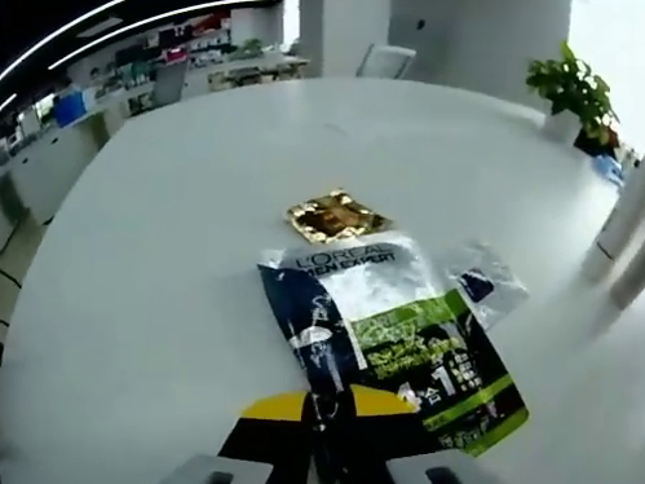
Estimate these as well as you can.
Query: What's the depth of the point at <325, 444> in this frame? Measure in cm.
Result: about 9.3 centimetres
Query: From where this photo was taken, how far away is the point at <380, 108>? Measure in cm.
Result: about 51.0 centimetres
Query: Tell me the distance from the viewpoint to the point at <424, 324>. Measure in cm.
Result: about 14.5 centimetres
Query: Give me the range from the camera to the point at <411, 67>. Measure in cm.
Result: about 258.3 centimetres
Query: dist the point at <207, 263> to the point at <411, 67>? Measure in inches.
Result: about 131.6 inches
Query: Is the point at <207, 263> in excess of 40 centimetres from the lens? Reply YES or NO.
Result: NO
